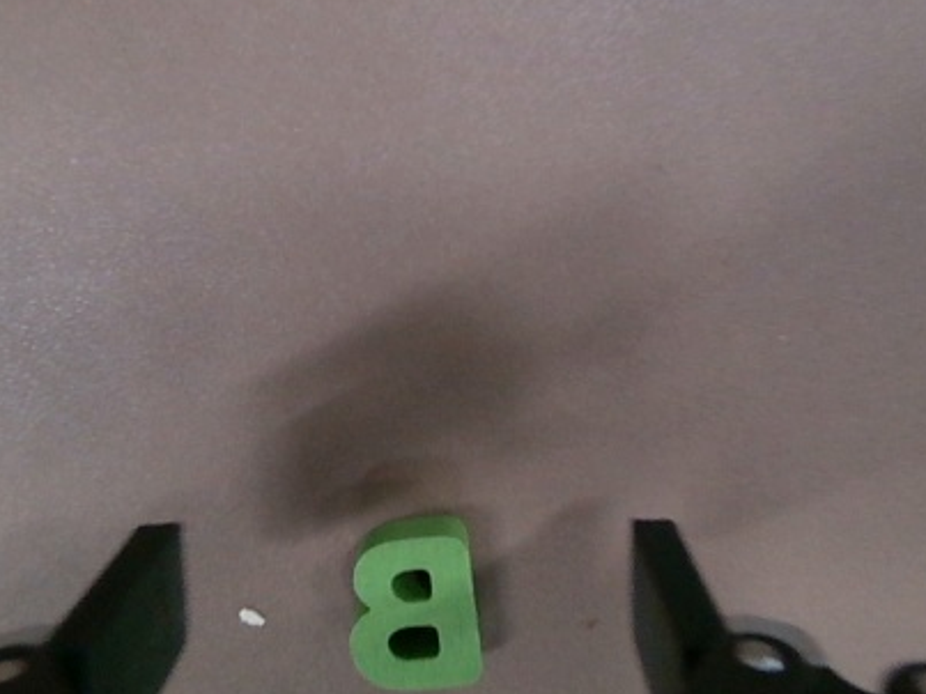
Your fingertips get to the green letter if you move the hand zero centimetres right, two centimetres down and one centimetre forward.
